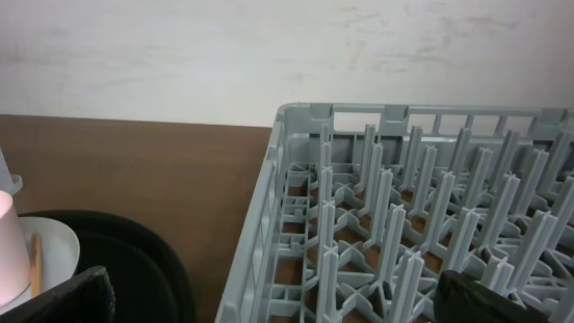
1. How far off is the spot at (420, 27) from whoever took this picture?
roughly 53.7 centimetres
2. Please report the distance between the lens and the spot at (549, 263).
roughly 33.0 centimetres
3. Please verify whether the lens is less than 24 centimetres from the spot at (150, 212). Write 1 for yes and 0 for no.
0
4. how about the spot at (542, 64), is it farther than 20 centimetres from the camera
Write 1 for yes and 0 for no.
1
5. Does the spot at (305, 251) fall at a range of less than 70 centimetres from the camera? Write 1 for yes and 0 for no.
1
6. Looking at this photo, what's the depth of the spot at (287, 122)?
roughly 44.8 centimetres
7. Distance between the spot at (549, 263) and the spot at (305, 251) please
roughly 23.3 centimetres
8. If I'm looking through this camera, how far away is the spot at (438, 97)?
roughly 58.4 centimetres
